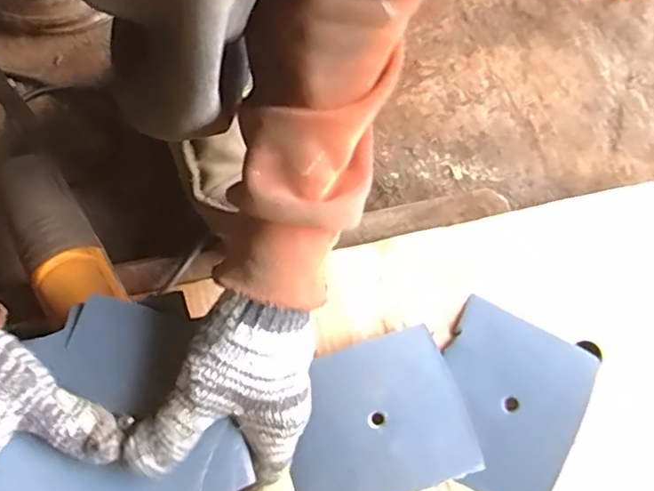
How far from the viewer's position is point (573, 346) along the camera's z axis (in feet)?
1.545

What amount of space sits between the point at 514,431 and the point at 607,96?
0.349 meters

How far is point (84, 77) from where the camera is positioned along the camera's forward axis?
0.569 m

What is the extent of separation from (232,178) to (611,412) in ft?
1.184

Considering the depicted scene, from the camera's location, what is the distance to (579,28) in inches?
23.67

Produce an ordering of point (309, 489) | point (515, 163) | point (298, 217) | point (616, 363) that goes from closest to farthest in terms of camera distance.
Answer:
point (298, 217), point (309, 489), point (616, 363), point (515, 163)

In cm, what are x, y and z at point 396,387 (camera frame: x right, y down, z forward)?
(5.4, 11.1, 44.7)

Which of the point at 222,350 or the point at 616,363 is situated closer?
the point at 222,350

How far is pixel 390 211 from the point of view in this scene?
1.678 feet

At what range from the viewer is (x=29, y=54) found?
0.552 meters

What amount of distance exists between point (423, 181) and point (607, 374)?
22.6cm

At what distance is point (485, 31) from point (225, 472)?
1.630 feet

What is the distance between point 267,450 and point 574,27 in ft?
1.707

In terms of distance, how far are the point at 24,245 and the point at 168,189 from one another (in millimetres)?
163

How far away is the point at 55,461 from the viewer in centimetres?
33.8

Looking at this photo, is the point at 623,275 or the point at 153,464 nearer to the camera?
the point at 153,464

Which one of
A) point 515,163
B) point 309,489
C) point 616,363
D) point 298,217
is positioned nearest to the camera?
point 298,217

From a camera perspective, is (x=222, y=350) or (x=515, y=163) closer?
(x=222, y=350)

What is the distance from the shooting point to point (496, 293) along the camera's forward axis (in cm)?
48.6

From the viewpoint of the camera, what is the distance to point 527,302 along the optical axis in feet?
1.599

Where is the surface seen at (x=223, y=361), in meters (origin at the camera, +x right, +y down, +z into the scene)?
(-0.060, 0.067, 0.328)

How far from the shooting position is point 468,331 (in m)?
0.474

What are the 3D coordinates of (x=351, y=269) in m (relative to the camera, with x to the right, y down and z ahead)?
(0.020, 0.021, 0.483)
